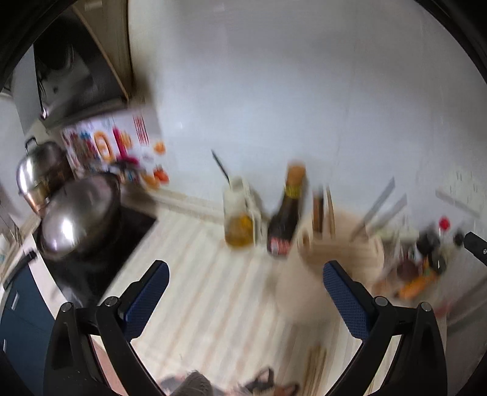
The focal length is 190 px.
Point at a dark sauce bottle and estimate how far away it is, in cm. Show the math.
Location: (286, 219)
Endpoints: (279, 206), (301, 214)
Size in the image = √((301 - 279)² + (214 - 206)²) = 23 px
Physical size ≈ 4.6 cm
Depth = focal length × physical size / size in the image = 190 × 4.6 / 23 = 38.0 cm
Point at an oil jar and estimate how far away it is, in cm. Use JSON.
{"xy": [239, 219], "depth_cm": 38.8}
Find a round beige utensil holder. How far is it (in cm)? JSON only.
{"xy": [307, 292], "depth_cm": 22.4}
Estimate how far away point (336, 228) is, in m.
0.251
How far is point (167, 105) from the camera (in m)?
0.329
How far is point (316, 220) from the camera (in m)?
0.259
